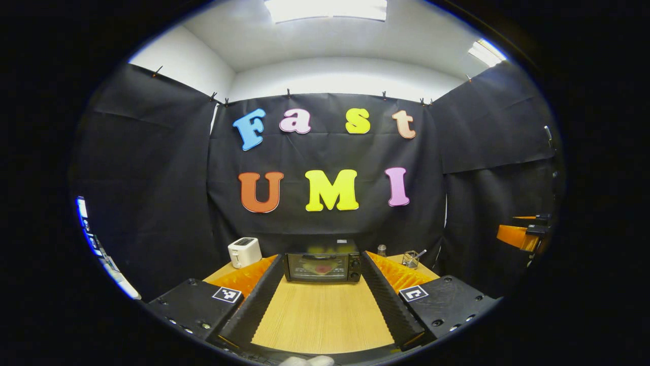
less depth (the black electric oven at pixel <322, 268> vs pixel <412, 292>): Pixel <412, 292>.
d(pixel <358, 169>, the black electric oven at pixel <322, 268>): 27.7 in.
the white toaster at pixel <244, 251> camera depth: 26.3 in.
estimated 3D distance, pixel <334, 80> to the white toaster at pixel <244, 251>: 61.8 in.
